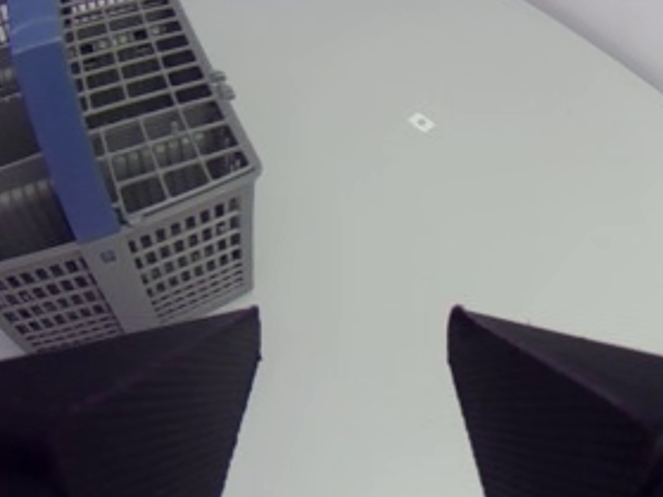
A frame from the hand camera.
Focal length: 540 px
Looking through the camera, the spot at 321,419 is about 0.292 m away.
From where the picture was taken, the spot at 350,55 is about 0.455 m away.
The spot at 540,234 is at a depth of 0.375 m.
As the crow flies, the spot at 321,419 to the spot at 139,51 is 0.225 m.
